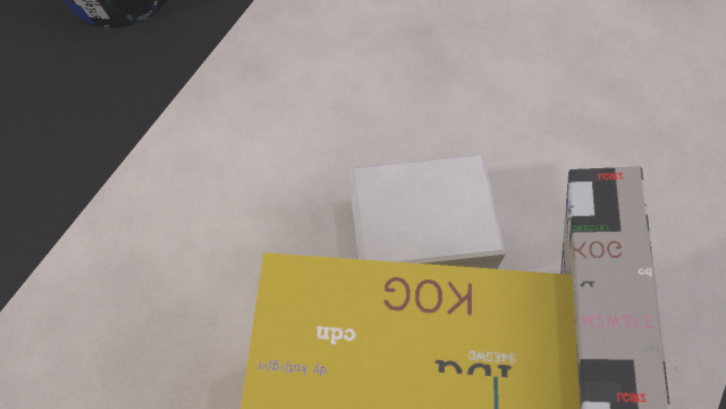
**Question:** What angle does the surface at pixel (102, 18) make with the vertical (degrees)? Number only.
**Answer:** 10

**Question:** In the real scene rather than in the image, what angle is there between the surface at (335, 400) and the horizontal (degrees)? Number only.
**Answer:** 0

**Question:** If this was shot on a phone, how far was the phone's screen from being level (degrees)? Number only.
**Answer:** 25

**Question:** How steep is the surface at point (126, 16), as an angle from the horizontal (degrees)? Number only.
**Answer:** 81

